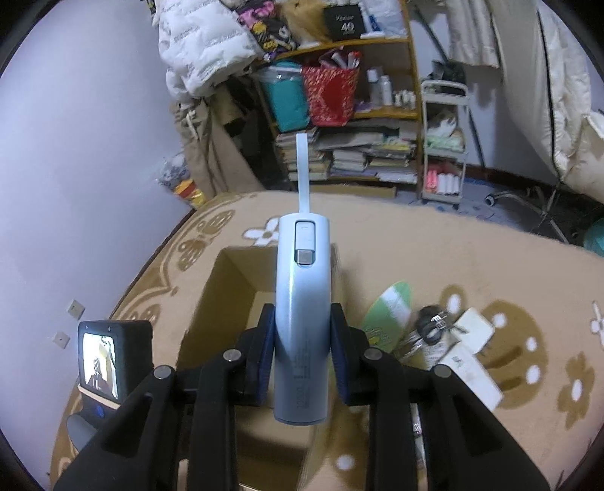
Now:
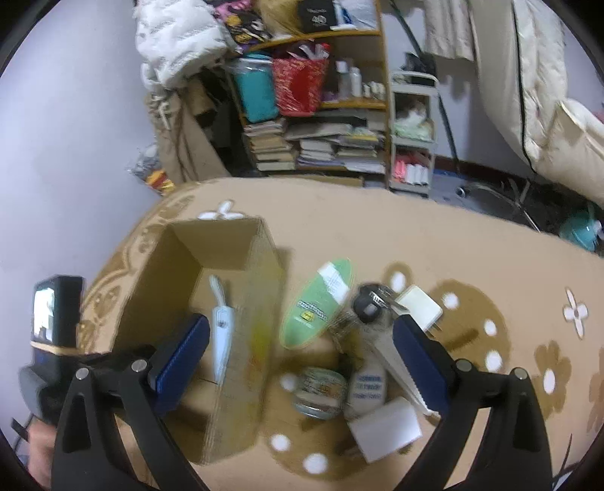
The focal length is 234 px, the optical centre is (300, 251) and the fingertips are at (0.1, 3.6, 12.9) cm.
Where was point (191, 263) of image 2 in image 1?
[245, 287]
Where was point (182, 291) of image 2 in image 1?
[237, 316]
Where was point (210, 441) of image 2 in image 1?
[304, 476]
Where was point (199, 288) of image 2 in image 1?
[253, 312]
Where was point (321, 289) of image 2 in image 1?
[384, 313]
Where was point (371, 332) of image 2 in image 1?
[433, 354]
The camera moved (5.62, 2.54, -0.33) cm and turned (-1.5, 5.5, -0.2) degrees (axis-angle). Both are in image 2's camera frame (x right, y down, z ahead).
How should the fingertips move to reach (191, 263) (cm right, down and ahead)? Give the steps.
In image 1: (245, 287)
Lens distortion: too large to triangulate
Depth ≈ 32.8 cm
Right of the camera ≈ -16.7 cm
Down from the camera ≈ 1.9 cm
From the fingertips = (right, down, depth) − fingertips = (-16.7, 1.9, 32.8) − (0.1, 3.6, 12.9) = (-16.8, -1.7, 19.9) cm
Between the fingers? no
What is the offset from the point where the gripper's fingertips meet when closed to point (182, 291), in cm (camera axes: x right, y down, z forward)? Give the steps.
In image 1: (237, 316)
Lens distortion: too large to triangulate
Depth ≈ 30.8 cm
Right of the camera ≈ -17.3 cm
Down from the camera ≈ 5.9 cm
From the fingertips = (right, down, depth) − fingertips = (-17.3, 5.9, 30.8) − (0.1, 3.6, 12.9) = (-17.4, 2.3, 17.9) cm
Between the fingers? no
